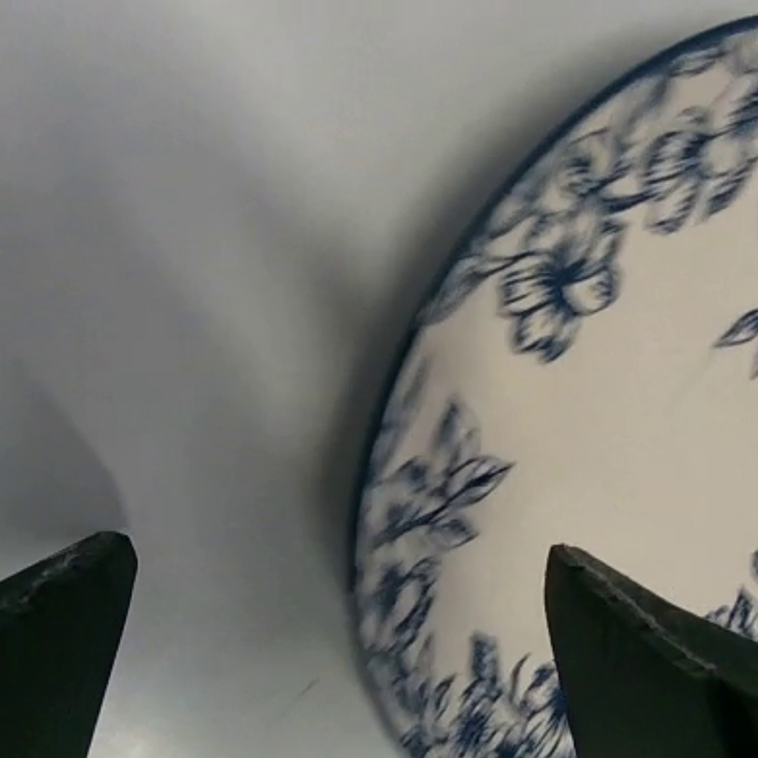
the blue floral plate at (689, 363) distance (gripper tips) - 12.1 centimetres.
